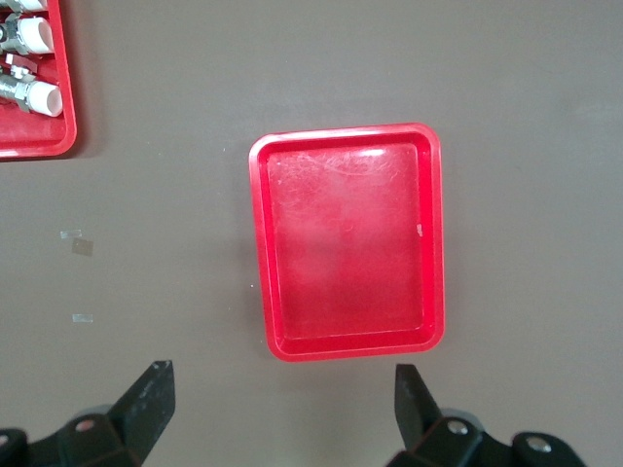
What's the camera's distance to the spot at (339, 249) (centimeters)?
56.3 cm.

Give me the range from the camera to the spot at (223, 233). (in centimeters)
55.8 cm.

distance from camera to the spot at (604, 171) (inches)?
21.7 in.

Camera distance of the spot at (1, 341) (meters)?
0.578 m.

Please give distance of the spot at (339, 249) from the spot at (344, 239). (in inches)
0.6 in.

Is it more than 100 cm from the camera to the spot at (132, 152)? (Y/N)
N.

